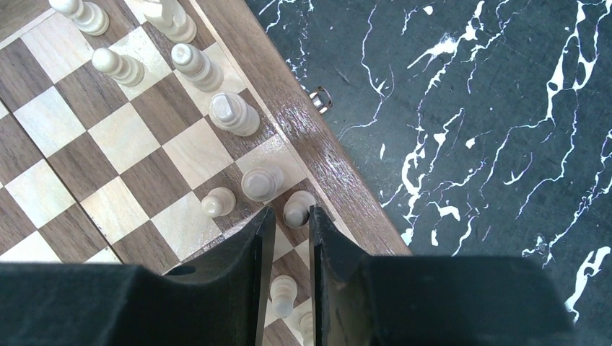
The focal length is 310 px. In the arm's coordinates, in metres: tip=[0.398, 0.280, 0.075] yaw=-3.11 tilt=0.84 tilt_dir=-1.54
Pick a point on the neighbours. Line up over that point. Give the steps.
Neighbours: at (261, 182)
Going straight down, the gripper lands at: (291, 206)
Gap right in the image ≈ -0.011 m
Gap up in the image ≈ 0.015 m
Image right, in the arm's axes = (cos(yaw), sin(yaw)) = (cos(-3.11), sin(-3.11)) = (-1.000, -0.032)
Image up, in the arm's axes = (-sin(yaw), cos(yaw)) = (0.032, -1.000)
Move = gap right * image right + gap up * image up = -0.011 * (-1.000, -0.032) + 0.015 * (0.032, -1.000) = (0.011, -0.015) m
New position = tip + move = (0.398, 0.280) + (0.011, -0.015) = (0.409, 0.265) m
Distance to move = sqrt(0.011^2 + (-0.015)^2) = 0.019 m
Lined up already (within 0.02 m)? 0.019 < 0.02, so yes
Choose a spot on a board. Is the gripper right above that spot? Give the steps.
Board: at (317, 144)
Going straight down, the gripper lands at: (291, 206)
Gap right in the image ≈ 0.015 m
Gap up in the image ≈ 0.035 m
Image right, in the arm's axes = (cos(yaw), sin(yaw)) = (cos(-3.11), sin(-3.11)) = (-1.000, -0.032)
Image up, in the arm's axes = (-sin(yaw), cos(yaw)) = (0.032, -1.000)
Move = gap right * image right + gap up * image up = 0.015 * (-1.000, -0.032) + 0.035 * (0.032, -1.000) = (-0.014, -0.035) m
New position = tip + move = (0.398, 0.280) + (-0.014, -0.035) = (0.384, 0.245) m
Distance to move = sqrt((-0.014)^2 + (-0.035)^2) = 0.038 m
Lined up (within 0.02 m)? 0.038 >= 0.02, so no
